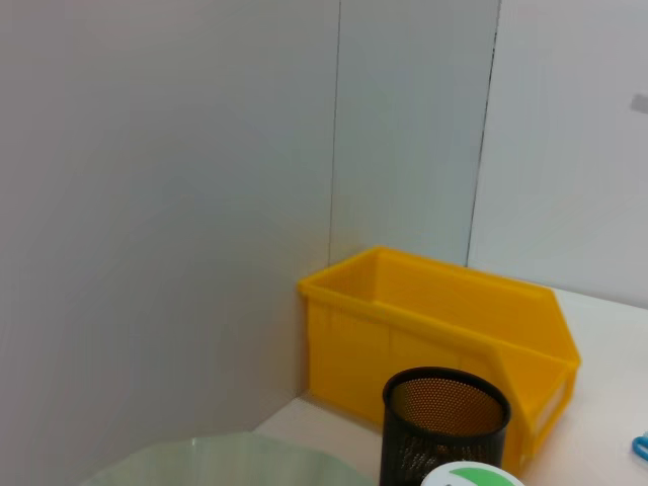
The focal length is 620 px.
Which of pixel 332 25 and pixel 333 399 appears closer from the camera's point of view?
pixel 332 25

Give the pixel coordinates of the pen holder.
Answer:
(446, 426)

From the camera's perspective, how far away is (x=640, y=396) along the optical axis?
0.623m

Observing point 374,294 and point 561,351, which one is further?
point 374,294

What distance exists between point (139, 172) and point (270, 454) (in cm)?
21.5

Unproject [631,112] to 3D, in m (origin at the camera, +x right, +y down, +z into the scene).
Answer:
(0.400, -0.170, 0.794)

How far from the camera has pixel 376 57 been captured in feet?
1.934

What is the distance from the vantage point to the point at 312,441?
1.752 feet

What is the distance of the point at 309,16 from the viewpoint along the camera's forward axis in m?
0.488

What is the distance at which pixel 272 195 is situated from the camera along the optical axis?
0.499 metres

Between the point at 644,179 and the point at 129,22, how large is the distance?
701mm

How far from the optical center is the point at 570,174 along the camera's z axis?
85.2 cm

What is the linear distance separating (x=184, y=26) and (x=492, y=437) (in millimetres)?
315

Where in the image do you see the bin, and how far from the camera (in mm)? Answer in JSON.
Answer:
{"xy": [435, 324], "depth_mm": 482}

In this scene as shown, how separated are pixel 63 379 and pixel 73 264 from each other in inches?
2.74

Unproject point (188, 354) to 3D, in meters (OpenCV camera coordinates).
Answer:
(-0.094, 0.080, 0.454)

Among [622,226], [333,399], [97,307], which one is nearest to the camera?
[97,307]

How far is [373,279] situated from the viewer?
0.653 metres

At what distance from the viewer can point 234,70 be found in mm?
430
